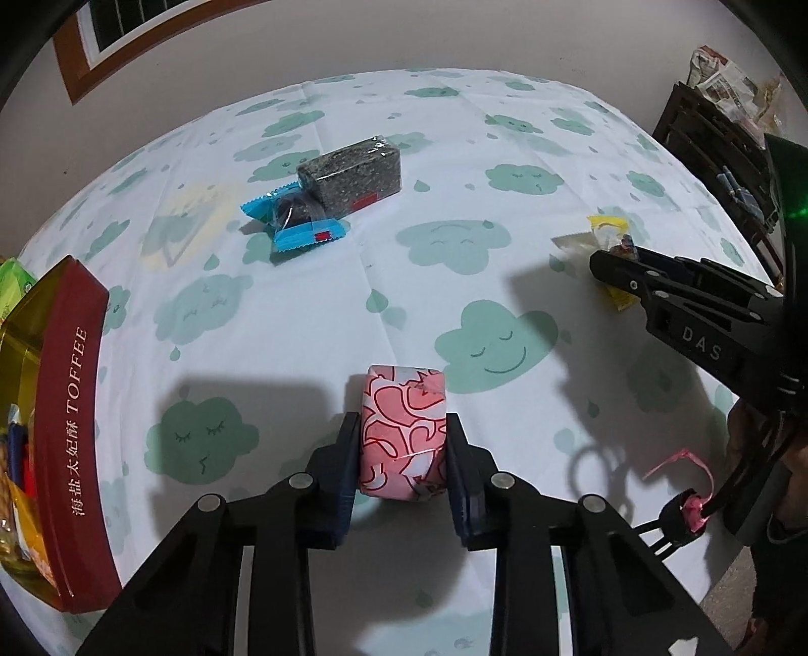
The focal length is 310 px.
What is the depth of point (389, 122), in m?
0.25
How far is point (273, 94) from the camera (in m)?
0.32
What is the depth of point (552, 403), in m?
0.13
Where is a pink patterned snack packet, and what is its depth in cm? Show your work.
Pixel: (402, 463)
Edges: (361, 431), (445, 434)
Span in pixels = √((445 - 361)² + (434 - 431)²) = 84 px
Physical span ≈ 2.9 cm
Distance = focal length × physical span / span in pixels = 310 × 2.9 / 84 = 10.7 cm
